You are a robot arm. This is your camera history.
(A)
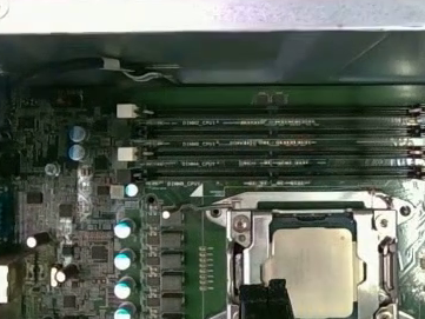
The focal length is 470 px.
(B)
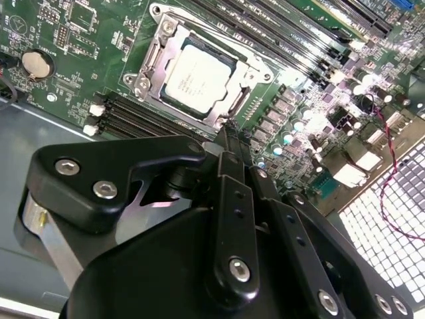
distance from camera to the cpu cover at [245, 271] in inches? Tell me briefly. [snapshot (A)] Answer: Depth: 9.0 inches.
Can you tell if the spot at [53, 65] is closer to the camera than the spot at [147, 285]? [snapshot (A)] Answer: Yes.
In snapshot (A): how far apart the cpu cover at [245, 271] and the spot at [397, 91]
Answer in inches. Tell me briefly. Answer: Looks like 4.5 inches.
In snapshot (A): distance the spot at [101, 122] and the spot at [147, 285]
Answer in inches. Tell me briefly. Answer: About 3.3 inches apart.
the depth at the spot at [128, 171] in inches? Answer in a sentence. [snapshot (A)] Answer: That's 8.6 inches.
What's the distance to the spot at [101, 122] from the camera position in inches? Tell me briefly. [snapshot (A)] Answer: Around 9.3 inches.
